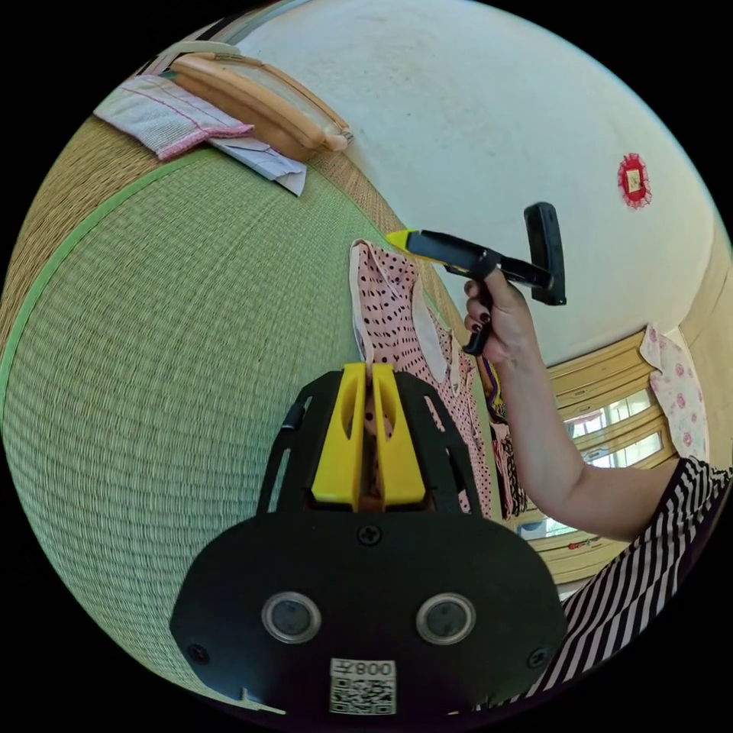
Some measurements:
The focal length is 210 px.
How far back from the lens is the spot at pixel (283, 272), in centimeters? 17.8
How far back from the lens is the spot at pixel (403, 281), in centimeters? 38.8
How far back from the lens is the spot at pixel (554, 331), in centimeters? 122.1
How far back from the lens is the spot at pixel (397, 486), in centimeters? 6.5
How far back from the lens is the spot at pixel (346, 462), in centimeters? 7.2
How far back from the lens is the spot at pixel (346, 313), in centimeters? 24.1
